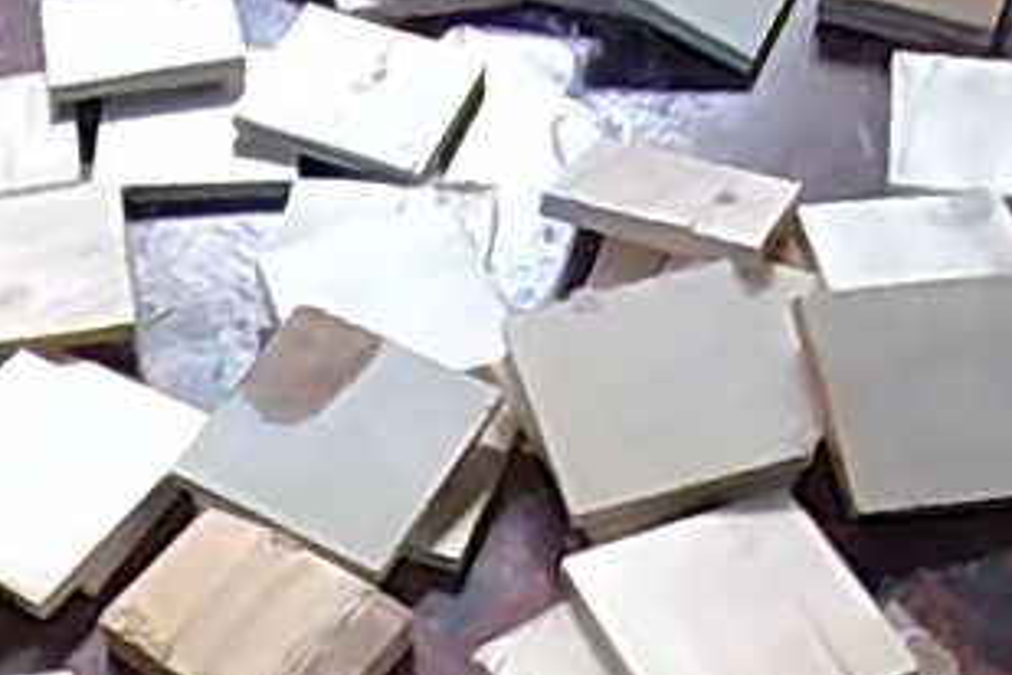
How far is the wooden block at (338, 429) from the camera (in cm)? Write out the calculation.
Edges: (234, 391), (442, 496)
Real span ~ 8.9 cm
Span in the image = sqrt((442 - 234)**2 + (496 - 391)**2) = 233 px
Focal length ~ 1920 px
Depth = focal length * real span / span in the image = 1920 * 8.9 / 233 = 73.3 cm
